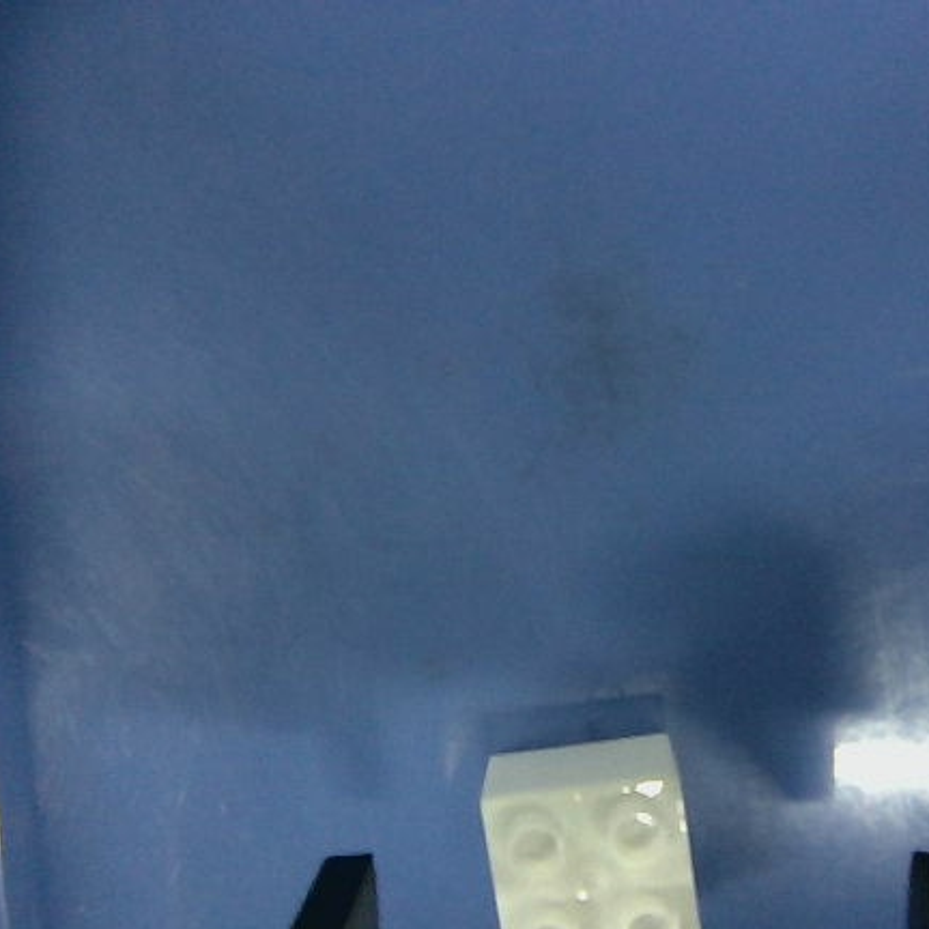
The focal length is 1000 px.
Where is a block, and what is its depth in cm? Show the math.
Position in the image: (588, 833)
Opposite edges: (494, 871), (690, 845)
Apparent span = sqrt((690 - 494)^2 + (871 - 845)^2) = 198 px
Real span: about 3.2 cm
Depth = focal length * real span / apparent span = 1000 * 3.2 / 198 = 16.2 cm
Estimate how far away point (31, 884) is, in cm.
18.3
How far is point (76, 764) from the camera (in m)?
0.180
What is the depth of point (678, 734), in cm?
17.9
